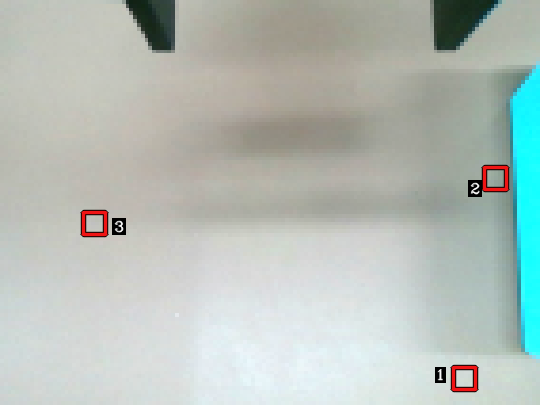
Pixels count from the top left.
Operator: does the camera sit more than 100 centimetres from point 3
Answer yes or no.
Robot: No.
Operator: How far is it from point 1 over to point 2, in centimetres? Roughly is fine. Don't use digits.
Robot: Twenty-two centimetres.
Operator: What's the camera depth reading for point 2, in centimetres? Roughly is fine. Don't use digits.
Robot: Fifty centimetres.
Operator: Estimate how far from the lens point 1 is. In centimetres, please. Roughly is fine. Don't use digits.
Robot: Forty-five centimetres.
